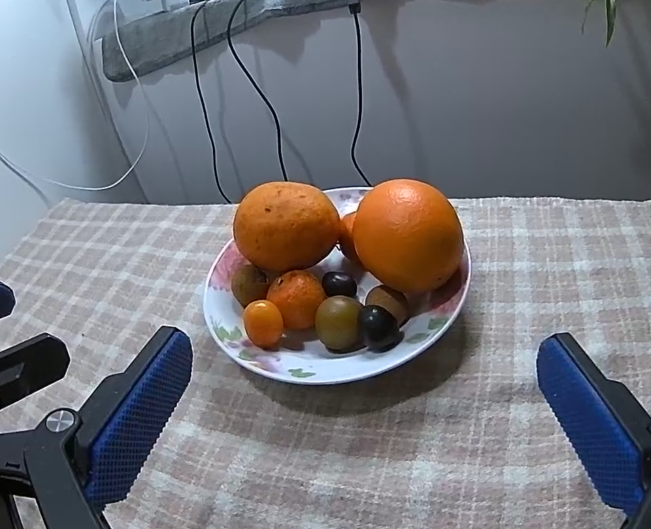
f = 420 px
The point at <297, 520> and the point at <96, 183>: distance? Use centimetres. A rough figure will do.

I'd say 62 cm.

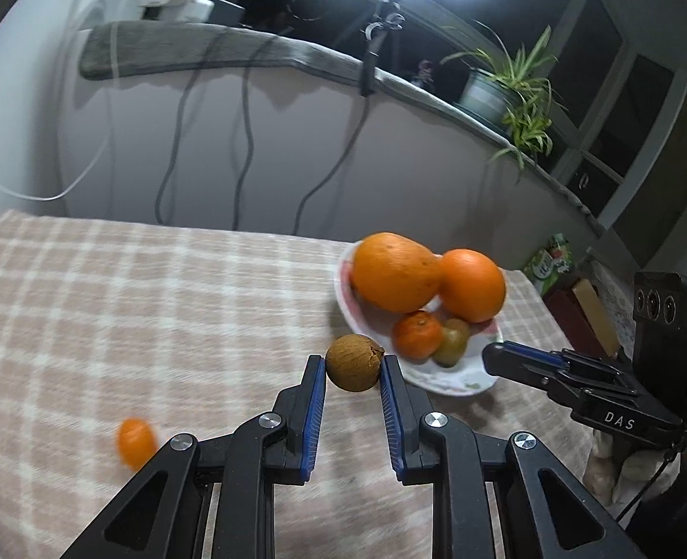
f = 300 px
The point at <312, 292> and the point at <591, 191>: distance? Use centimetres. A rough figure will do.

I'd say 248 cm.

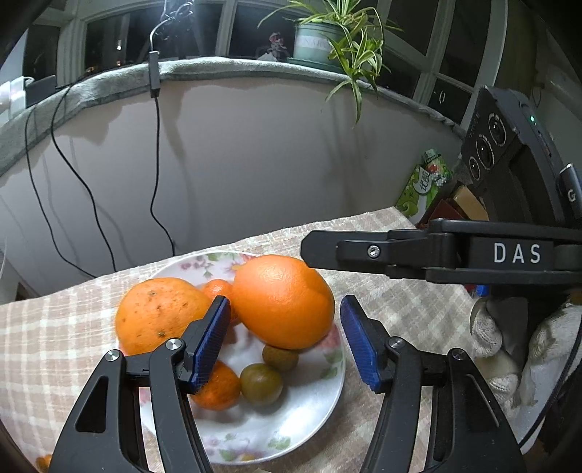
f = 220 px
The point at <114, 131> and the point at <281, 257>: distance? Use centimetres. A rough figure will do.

I'd say 30 cm.

